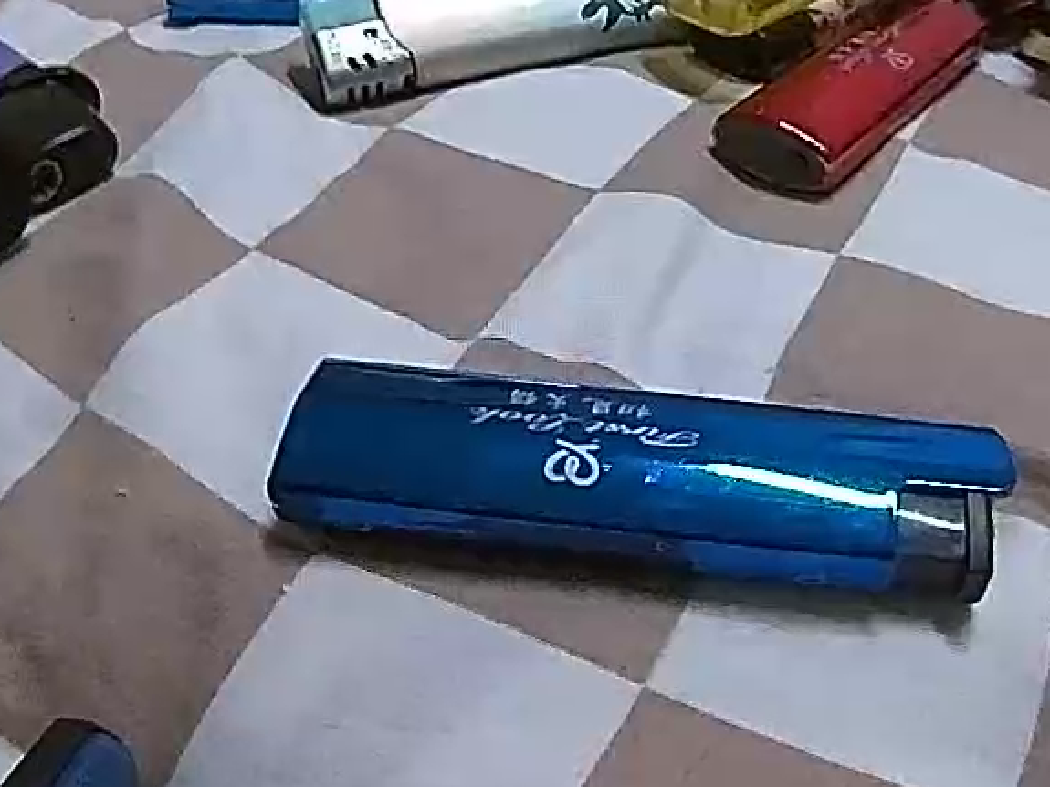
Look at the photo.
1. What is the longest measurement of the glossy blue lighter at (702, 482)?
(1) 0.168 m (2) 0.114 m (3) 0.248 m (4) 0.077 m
(4) 0.077 m
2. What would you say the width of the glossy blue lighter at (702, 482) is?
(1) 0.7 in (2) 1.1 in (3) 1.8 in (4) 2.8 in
(1) 0.7 in
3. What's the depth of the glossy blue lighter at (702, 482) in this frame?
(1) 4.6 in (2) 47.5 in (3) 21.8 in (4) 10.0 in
(1) 4.6 in
